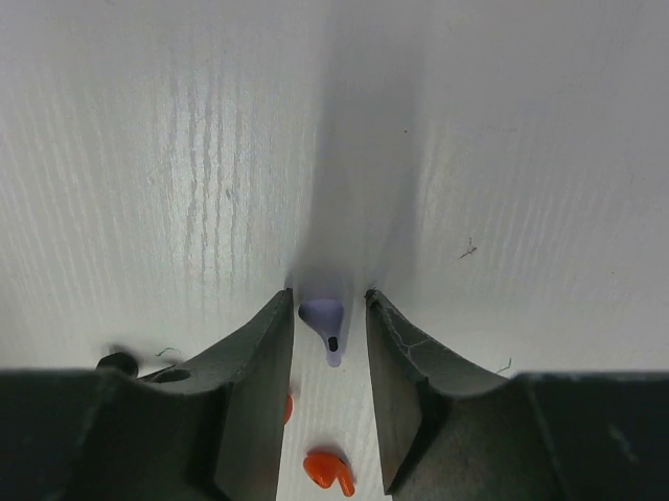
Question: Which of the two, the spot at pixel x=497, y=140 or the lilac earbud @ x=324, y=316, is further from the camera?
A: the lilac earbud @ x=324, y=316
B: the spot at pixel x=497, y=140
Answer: A

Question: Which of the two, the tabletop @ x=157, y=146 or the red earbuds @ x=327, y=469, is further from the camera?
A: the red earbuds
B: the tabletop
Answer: A

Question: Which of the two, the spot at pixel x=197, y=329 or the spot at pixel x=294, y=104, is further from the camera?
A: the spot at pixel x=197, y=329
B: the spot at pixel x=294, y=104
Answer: A

